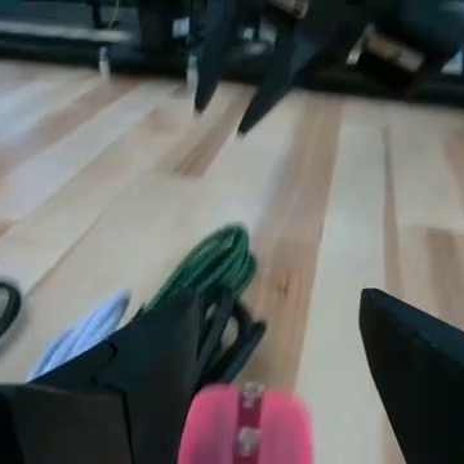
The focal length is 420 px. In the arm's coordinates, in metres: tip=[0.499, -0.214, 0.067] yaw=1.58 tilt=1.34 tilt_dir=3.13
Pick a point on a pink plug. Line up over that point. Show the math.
Pink plug: pixel (245, 429)
Where the gripper would land: (260, 448)
Error right in the image ≈ -0.008 m
Error up in the image ≈ -0.018 m (as if seen from straight overhead; perspective puts the point's pixel above the landing spot)
Image right, in the arm's axes = (cos(yaw), sin(yaw)) = (cos(1.58), sin(1.58)) = (-0.009, 1.000)
Image up, in the arm's axes = (-sin(yaw), cos(yaw)) = (-1.000, -0.009)
Move = error right × image right + error up × image up = -0.008 × (-0.009, 1.000) + (-0.018) × (-1.000, -0.009) = (0.018, -0.008) m
Goal = tip + move = (0.499, -0.214) + (0.018, -0.008) = (0.517, -0.222) m
Length of the move = √(0.018² + (-0.008)²) = 0.01970 m
Lined up before moving (within 0.02 m)? 0.01970 < 0.02, so yes
